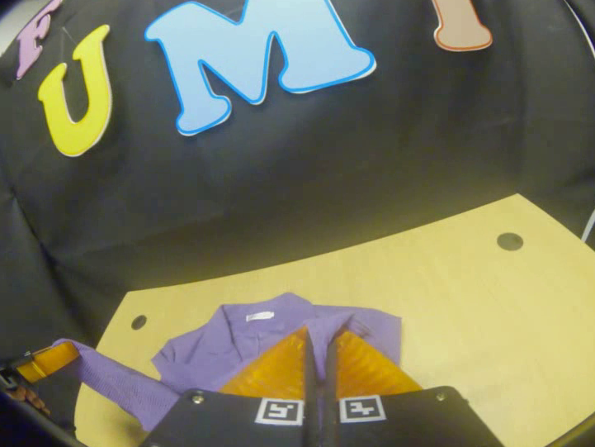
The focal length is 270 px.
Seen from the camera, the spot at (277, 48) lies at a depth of 12.7 inches.
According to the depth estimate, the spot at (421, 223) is 20.9 inches from the camera.
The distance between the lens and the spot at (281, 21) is 11.6 inches.
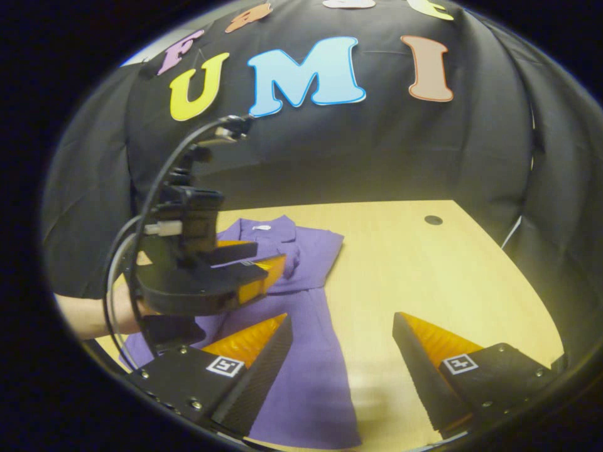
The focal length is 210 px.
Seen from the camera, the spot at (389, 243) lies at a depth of 17.2 inches.
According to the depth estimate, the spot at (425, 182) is 22.2 inches from the camera.
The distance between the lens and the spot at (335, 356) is 8.9 inches.
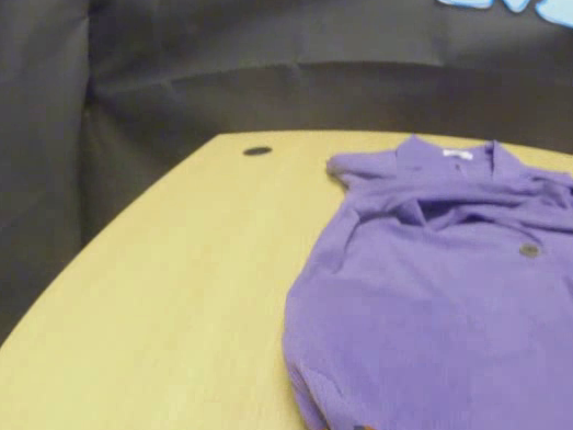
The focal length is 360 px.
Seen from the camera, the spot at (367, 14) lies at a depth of 26.5 inches.
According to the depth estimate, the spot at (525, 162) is 24.3 inches from the camera.
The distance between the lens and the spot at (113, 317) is 12.4 inches.
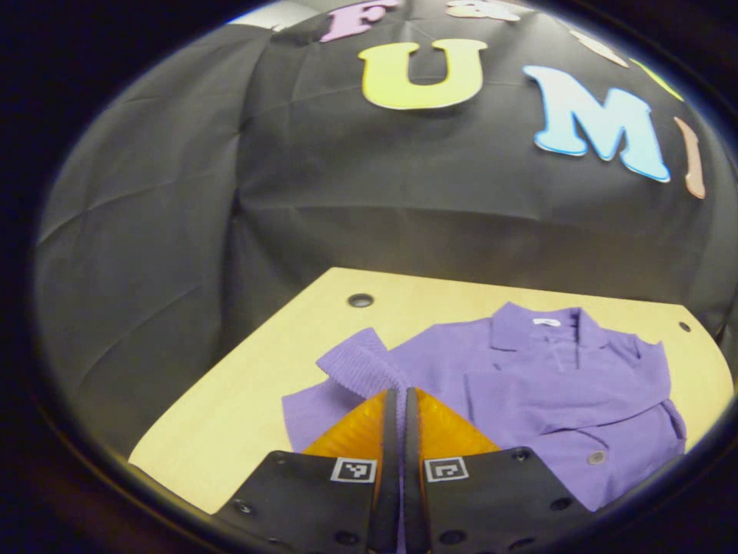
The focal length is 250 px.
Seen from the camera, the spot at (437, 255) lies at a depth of 24.3 inches.
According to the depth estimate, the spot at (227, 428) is 8.9 inches from the camera.
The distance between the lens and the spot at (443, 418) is 3.6 inches.
